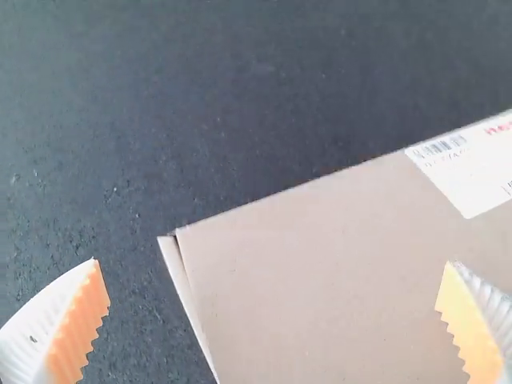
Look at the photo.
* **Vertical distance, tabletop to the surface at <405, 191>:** 0.086 m
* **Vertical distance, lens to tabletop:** 0.245 m
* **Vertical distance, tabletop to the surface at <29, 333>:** 0.147 m
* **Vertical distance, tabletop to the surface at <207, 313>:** 0.093 m
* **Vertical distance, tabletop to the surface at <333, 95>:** 0.000 m
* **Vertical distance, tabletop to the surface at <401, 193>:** 0.085 m
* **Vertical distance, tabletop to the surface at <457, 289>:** 0.131 m
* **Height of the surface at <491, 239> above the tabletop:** 0.095 m
